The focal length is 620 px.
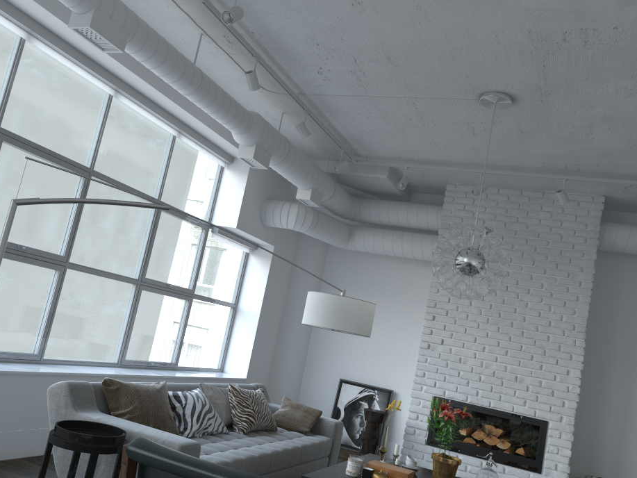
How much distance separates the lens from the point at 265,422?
4.81 m

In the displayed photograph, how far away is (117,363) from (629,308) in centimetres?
527

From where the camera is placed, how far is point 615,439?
21.0ft

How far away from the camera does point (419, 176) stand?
705 centimetres

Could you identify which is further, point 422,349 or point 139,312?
point 139,312

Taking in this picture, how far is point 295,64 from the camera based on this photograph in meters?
4.80

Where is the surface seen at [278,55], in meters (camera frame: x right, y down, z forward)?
(-0.30, -1.39, 4.70)

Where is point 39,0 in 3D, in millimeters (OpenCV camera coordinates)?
(-1798, -1536, 3984)

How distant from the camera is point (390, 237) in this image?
23.9ft

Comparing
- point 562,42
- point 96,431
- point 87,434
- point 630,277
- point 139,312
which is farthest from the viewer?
point 139,312

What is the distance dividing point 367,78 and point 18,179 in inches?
687

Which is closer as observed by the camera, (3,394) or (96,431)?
(96,431)

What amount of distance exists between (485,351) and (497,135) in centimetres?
240

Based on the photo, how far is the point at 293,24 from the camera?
418 centimetres

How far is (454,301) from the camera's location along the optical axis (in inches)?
265

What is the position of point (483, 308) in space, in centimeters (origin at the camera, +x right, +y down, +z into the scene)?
(177, 74, 659)

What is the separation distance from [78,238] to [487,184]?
58.5 ft

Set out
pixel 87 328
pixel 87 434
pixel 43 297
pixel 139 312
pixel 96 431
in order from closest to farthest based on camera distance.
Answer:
pixel 87 434
pixel 96 431
pixel 43 297
pixel 87 328
pixel 139 312

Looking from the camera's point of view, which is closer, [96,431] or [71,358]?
[96,431]

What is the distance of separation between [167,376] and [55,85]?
57.6 feet

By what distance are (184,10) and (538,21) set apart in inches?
92.2

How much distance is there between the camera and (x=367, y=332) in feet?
12.1

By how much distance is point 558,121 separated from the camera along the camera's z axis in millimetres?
4837
